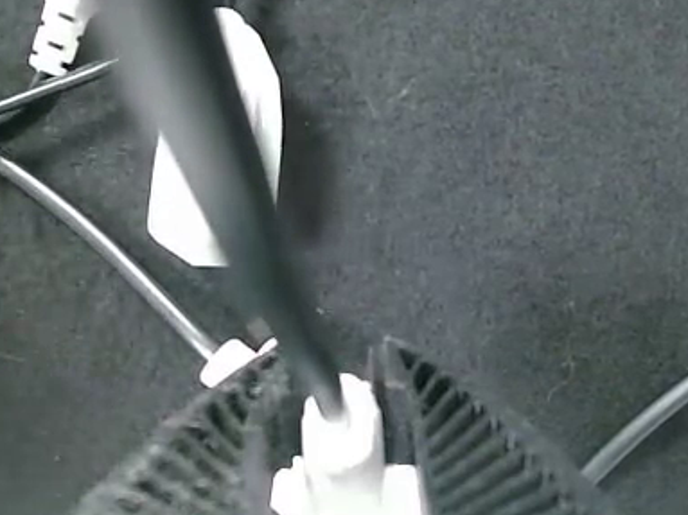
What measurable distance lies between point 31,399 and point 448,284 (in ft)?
0.324

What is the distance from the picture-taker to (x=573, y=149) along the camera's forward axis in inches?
7.33

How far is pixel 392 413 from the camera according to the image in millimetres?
119

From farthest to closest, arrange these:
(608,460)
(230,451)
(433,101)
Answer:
(433,101)
(608,460)
(230,451)

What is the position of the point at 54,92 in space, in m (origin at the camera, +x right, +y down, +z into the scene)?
(-0.070, -0.040, 0.202)

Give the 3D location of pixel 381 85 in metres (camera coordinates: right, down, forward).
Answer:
(0.009, -0.041, 0.194)

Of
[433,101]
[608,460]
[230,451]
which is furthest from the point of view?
[433,101]

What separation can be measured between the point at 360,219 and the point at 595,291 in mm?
56

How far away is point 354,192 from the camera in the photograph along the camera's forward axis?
19.1 cm

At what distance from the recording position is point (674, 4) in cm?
18.9

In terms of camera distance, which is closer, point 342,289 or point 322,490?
point 322,490

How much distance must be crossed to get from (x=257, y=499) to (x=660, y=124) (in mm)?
133

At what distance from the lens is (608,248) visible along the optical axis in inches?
7.17

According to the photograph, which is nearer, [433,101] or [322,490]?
[322,490]

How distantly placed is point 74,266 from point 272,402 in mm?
101

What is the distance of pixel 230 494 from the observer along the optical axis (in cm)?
9.7

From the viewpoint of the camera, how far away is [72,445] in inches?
7.48

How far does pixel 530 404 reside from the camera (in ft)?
0.587

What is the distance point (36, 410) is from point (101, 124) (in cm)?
6.8

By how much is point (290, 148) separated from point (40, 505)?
0.098m

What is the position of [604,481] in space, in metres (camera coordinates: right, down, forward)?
(0.057, 0.049, 0.175)

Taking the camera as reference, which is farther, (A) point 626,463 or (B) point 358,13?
(B) point 358,13

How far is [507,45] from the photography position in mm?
192
